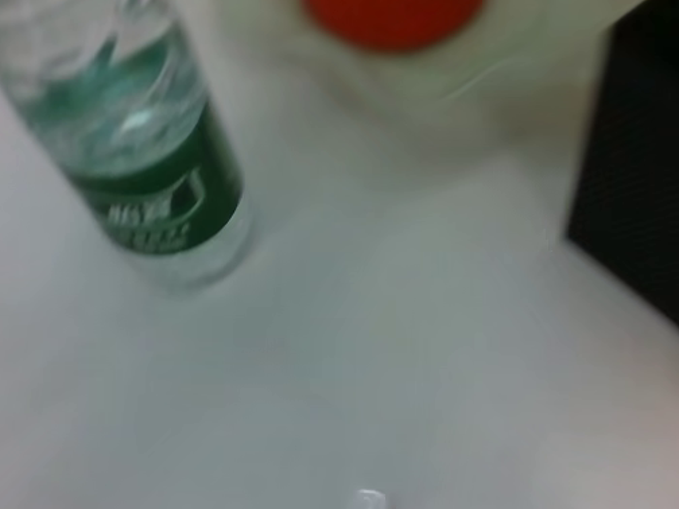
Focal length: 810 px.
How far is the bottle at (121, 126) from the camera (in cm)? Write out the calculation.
Physical span ≈ 5.4 cm
Edge pixels: (50, 155), (208, 92)
Span in the image = √((208 − 50)² + (155 − 92)²) = 170 px
Distance = focal length × physical span ÷ span in the image = 810 × 5.4 ÷ 170 = 25.7 cm
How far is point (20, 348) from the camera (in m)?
0.324
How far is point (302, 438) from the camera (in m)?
0.293
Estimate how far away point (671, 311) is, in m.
0.289
